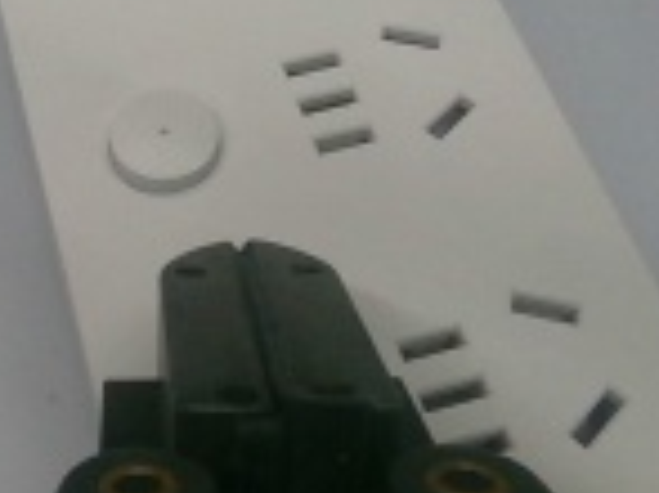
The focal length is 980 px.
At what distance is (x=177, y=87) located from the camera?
0.438 feet

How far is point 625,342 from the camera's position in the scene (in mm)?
124

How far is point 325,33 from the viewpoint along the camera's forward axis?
141 mm

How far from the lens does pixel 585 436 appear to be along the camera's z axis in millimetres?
118

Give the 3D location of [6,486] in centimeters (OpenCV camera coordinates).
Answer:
(-4.6, 3.4, 13.3)

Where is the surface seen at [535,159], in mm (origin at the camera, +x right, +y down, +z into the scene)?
(26, -11, 135)

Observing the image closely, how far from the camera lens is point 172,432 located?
0.074 meters

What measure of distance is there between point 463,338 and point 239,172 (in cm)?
3.5

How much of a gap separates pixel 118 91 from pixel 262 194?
2.5 cm

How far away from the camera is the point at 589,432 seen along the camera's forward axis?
0.118 m

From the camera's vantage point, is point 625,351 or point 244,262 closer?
point 244,262

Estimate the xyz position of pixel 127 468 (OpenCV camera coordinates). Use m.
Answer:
(-0.015, 0.017, 0.071)

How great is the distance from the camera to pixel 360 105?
13.6 cm

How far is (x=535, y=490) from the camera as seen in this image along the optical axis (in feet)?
0.242

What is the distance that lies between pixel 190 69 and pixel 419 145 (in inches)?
1.29

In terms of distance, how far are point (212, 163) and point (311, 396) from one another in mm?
59

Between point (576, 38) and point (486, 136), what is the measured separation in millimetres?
61

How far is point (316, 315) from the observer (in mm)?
87
